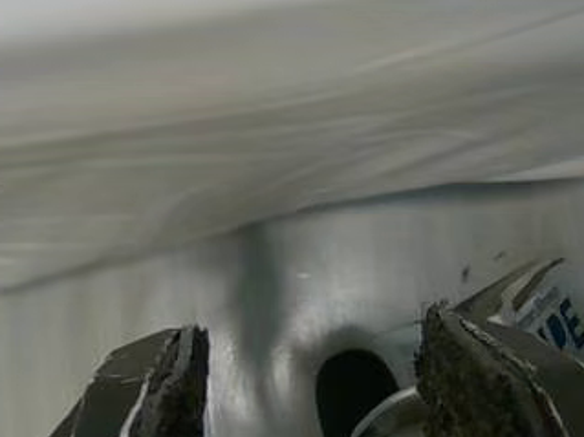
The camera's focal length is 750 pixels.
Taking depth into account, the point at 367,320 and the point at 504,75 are 404 mm apart.
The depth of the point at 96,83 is 197 mm.
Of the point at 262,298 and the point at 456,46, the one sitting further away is the point at 262,298.
